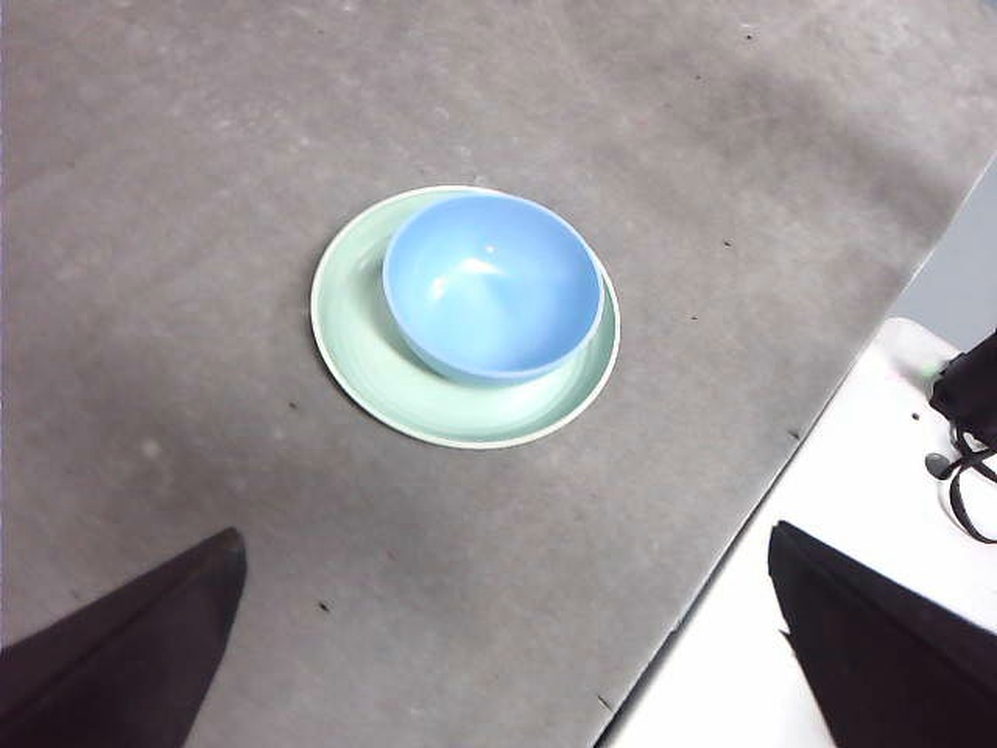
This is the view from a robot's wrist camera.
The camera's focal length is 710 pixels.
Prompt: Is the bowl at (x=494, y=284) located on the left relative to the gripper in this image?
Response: yes

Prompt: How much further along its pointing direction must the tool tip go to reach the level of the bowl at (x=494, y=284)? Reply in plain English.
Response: The remaining forward travel before the fingers are even with the bowl at (x=494, y=284) is 37.0 centimeters.

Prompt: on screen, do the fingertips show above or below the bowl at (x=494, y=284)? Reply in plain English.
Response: In the picture, the fingertips are below the bowl at (x=494, y=284).

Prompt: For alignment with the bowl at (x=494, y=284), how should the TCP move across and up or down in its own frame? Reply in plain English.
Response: To center the bowl at (x=494, y=284) on the tool axis, the gripper moves 1.2 centimeters to the left and 4.0 centimeters down.

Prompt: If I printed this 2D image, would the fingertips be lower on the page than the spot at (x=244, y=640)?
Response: No.

